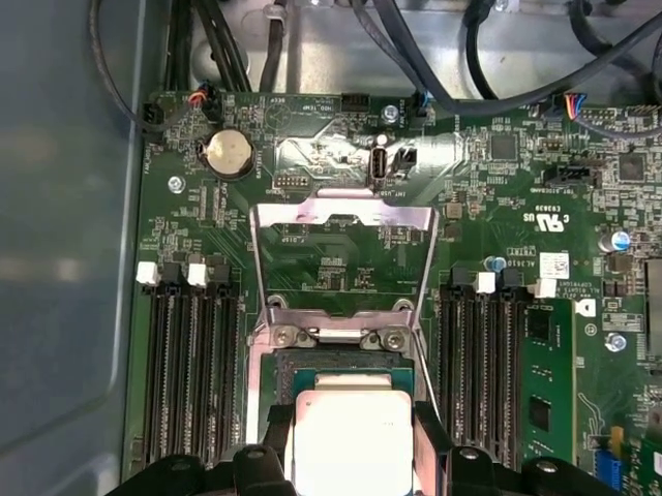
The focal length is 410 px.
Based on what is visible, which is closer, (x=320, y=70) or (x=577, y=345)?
(x=577, y=345)

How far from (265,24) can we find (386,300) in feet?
0.494

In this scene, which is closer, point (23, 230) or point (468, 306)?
point (23, 230)

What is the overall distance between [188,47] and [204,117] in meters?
0.048

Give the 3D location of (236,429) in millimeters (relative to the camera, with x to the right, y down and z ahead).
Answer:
(-39, 75, 172)

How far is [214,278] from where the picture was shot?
0.537 ft

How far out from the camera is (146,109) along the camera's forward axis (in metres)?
0.178

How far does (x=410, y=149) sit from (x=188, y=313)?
11.7 centimetres

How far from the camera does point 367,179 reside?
18.2cm

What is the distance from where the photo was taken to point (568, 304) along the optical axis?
0.148m

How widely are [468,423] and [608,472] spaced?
0.059 metres

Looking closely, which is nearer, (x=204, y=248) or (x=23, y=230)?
(x=23, y=230)

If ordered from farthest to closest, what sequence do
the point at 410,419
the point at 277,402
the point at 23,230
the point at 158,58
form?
the point at 158,58
the point at 277,402
the point at 410,419
the point at 23,230

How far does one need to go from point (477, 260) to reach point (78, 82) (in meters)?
0.169

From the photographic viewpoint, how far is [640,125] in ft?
0.607

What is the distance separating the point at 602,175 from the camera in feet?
0.599

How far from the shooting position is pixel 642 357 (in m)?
0.176

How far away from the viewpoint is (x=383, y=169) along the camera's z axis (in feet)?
0.565

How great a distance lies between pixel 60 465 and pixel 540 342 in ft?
0.587

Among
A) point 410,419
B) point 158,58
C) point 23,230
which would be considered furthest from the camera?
point 158,58

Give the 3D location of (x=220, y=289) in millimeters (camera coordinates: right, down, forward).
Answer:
(-45, 16, 170)

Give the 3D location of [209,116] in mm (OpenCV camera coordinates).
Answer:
(-52, -60, 179)

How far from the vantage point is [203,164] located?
0.183 metres
